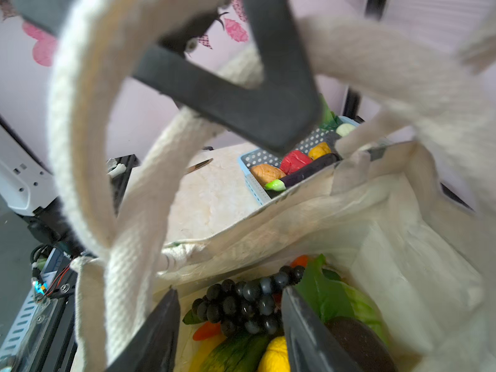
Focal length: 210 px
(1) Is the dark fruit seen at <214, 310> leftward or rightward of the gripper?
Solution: left
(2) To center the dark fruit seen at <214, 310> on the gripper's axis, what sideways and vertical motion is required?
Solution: left: 1.5 cm; down: 14.0 cm
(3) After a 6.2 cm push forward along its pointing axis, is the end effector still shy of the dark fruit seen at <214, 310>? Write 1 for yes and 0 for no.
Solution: 1
